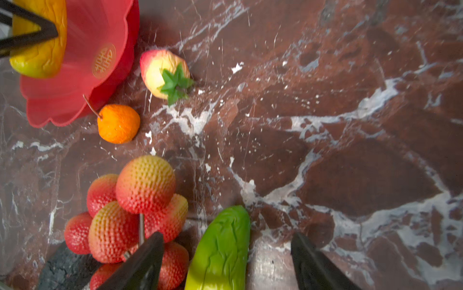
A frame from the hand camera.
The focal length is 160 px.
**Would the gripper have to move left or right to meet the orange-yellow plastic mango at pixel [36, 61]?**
left

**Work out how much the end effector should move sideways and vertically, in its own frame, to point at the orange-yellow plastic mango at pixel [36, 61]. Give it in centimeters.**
left 23.8 centimeters, up 8.5 centimeters

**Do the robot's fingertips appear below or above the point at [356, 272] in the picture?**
above

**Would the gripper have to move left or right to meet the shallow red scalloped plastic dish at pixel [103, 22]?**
left

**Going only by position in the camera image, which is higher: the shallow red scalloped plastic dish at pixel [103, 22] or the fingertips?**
the shallow red scalloped plastic dish at pixel [103, 22]

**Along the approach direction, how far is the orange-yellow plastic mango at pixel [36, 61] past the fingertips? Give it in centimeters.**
17.2 centimeters

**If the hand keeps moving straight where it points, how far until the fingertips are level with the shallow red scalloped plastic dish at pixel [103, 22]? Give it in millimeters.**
293 millimeters

